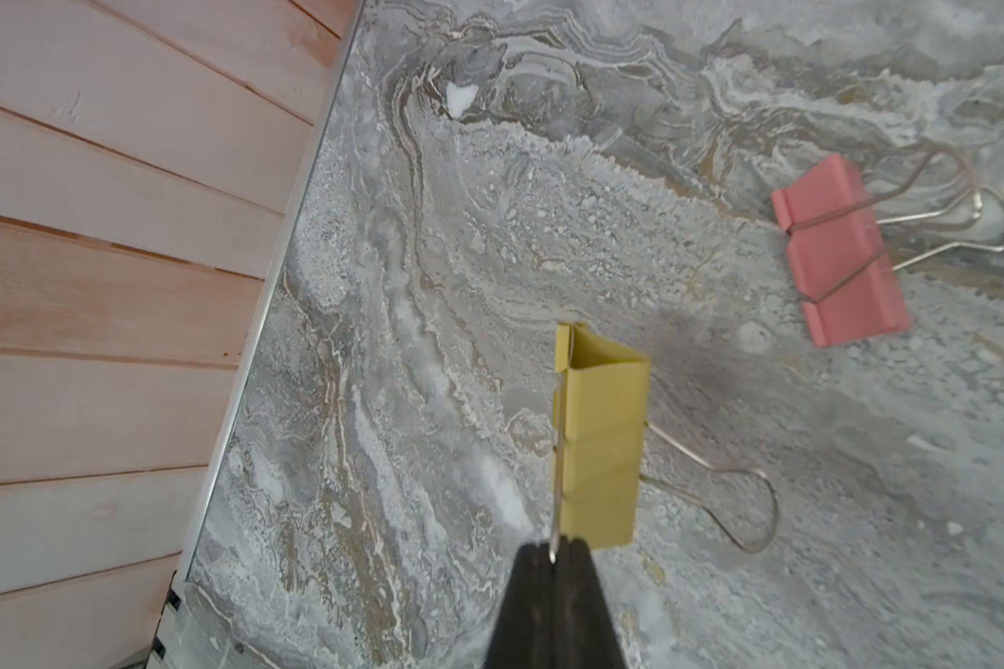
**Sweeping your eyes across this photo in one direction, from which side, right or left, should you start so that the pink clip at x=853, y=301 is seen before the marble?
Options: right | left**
right

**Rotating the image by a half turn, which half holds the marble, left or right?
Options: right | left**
left

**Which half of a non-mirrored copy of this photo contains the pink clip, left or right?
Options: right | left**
right

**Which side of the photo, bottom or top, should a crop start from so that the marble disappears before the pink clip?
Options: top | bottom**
top

